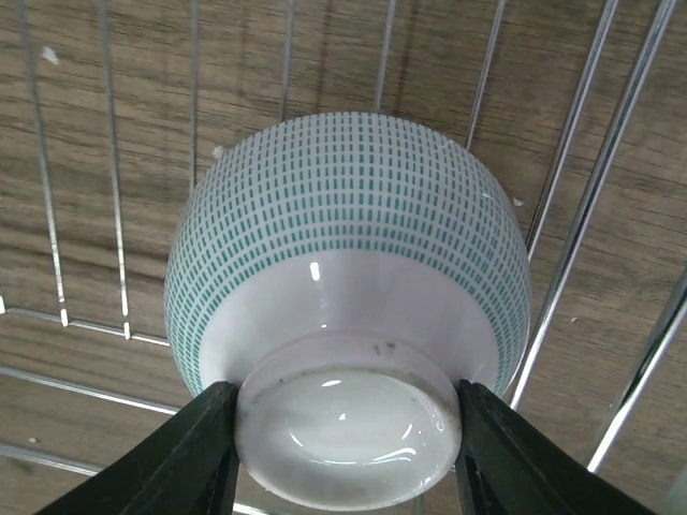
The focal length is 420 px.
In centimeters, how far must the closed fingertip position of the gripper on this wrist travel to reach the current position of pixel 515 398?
12.3

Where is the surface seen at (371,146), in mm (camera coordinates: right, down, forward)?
(7, -26, 97)

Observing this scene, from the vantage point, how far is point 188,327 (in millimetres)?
104

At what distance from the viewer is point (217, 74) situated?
15.7 centimetres

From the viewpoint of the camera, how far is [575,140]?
14.6 cm

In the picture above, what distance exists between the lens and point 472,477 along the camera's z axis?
8.5 cm

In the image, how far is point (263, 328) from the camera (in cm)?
9.0

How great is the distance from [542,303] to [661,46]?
0.10m

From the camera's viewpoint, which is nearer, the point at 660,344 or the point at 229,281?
the point at 229,281

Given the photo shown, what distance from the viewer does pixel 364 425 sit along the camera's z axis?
0.291ft

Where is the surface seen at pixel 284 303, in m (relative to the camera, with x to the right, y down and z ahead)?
(-0.012, 0.010, 0.089)

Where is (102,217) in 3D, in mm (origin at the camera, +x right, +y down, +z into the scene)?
(-108, -18, 187)

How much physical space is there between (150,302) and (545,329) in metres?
0.18

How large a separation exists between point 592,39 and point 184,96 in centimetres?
14.5

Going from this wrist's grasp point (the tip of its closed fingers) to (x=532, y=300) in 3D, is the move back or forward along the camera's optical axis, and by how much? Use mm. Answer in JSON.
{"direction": "forward", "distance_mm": 76}

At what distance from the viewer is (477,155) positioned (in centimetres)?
15.3

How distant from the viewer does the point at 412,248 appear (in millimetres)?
93

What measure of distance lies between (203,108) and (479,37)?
104 mm

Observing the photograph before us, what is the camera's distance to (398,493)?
0.09m

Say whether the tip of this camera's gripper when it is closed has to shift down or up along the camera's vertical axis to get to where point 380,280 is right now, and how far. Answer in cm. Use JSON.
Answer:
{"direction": "up", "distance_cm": 2.9}

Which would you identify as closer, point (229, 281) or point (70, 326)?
point (229, 281)

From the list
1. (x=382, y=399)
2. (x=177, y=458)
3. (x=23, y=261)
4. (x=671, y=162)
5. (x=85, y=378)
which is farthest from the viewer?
(x=85, y=378)

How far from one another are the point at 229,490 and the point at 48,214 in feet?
0.55

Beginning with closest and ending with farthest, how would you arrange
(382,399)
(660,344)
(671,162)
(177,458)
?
1. (177,458)
2. (382,399)
3. (671,162)
4. (660,344)

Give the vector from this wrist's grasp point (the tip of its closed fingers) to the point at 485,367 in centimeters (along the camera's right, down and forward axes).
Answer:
(3.4, -0.7, 0.8)

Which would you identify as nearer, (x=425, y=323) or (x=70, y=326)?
(x=425, y=323)

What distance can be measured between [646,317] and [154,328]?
0.719 feet
